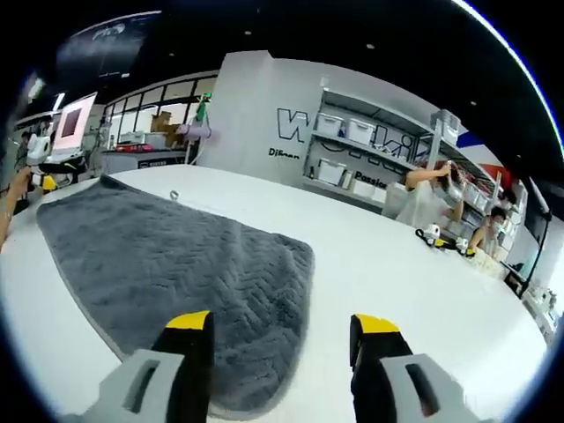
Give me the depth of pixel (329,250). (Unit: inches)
12.5 in
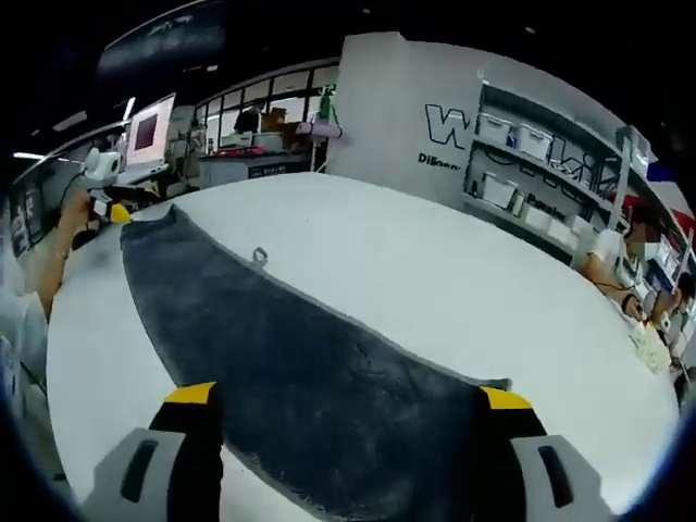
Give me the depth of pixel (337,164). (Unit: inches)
98.3 in
